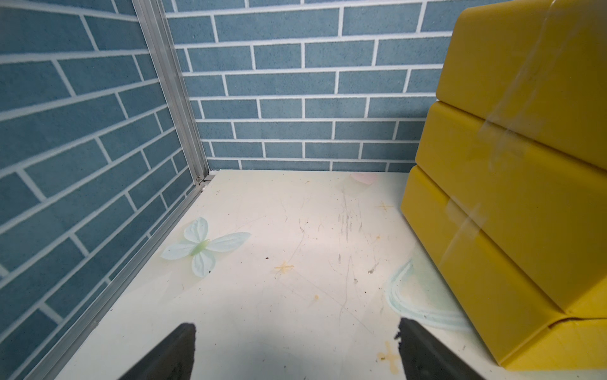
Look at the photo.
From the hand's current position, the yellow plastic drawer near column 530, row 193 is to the right.
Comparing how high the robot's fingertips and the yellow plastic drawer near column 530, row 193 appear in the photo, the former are lower.
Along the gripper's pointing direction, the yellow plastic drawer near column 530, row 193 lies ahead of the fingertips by 7.3cm.
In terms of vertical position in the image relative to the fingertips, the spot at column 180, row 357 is further down.
